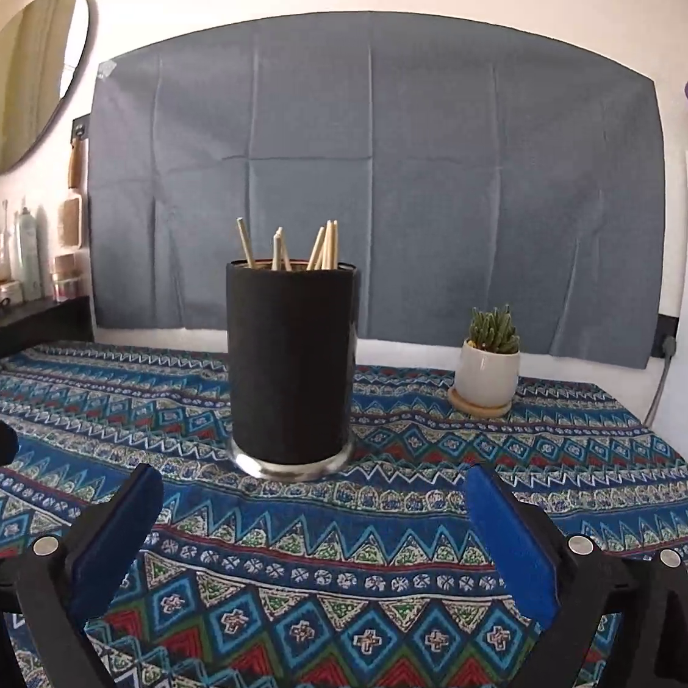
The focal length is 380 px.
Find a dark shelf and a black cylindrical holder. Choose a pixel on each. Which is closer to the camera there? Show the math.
Dark shelf: at (21, 321), depth ≈ 54.0 cm
Black cylindrical holder: at (291, 364), depth ≈ 26.6 cm
Depths: 26.6 < 54.0
Closer: black cylindrical holder
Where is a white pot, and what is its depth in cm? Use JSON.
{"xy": [485, 370], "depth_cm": 38.2}
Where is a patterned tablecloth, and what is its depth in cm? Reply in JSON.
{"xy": [431, 541], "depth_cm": 22.1}
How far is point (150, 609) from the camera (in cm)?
16.3
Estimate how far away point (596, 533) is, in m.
0.203
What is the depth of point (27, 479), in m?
0.251
